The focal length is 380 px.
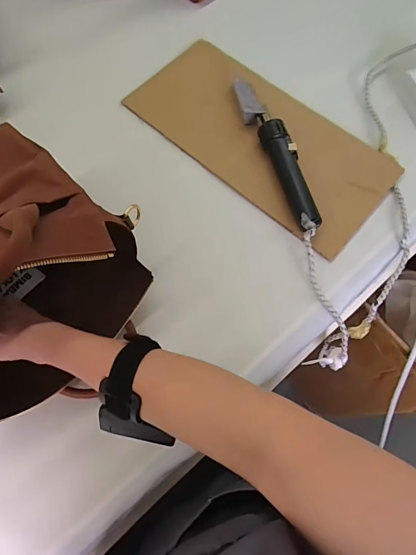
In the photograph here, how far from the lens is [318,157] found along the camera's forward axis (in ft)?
1.76

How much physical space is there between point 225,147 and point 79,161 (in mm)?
209

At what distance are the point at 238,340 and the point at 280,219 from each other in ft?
0.58

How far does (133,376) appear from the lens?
0.28 meters

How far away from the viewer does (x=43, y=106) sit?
1.788 ft

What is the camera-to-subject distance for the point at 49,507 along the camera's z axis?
1.276 ft

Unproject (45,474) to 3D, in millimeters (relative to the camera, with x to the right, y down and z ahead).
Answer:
(-172, 208, 399)

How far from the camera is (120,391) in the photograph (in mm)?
278

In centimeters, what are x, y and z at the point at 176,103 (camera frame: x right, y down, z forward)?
(-4.8, -26.6, 57.8)

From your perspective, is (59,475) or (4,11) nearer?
(59,475)

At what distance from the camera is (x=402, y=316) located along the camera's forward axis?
81.3 centimetres

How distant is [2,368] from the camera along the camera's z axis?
0.37 meters

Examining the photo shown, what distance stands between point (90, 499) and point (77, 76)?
0.57 meters

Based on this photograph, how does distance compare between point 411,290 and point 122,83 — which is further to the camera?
point 411,290

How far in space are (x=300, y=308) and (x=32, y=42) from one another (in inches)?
24.43

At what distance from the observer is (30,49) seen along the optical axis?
636mm

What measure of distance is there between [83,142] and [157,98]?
0.444ft

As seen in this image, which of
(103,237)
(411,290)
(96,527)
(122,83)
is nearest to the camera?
(103,237)

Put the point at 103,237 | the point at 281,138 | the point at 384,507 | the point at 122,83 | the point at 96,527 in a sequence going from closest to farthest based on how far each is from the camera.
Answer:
1. the point at 384,507
2. the point at 103,237
3. the point at 96,527
4. the point at 281,138
5. the point at 122,83

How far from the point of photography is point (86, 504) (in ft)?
1.28

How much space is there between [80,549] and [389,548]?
33.6cm

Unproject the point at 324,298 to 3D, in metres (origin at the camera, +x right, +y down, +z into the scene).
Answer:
(0.147, 0.027, 0.478)

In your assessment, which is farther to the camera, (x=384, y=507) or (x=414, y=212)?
(x=414, y=212)
